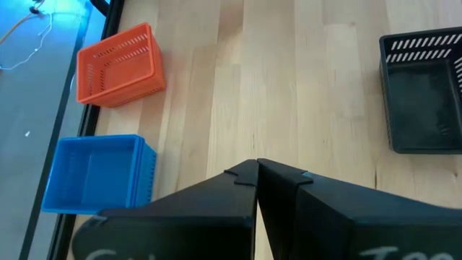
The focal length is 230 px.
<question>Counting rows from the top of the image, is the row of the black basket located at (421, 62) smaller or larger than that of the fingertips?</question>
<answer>smaller</answer>
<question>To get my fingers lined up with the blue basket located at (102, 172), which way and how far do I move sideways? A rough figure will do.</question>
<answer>24 centimetres left</answer>
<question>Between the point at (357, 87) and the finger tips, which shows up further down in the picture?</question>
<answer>the finger tips</answer>
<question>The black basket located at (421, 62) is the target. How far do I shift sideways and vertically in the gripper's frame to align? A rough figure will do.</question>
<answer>26 centimetres right and 4 centimetres up</answer>
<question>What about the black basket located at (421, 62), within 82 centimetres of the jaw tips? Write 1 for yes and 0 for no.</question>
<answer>1</answer>
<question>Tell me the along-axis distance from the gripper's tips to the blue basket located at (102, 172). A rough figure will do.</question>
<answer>26 centimetres</answer>
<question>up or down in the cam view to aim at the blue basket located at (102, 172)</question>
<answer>down</answer>
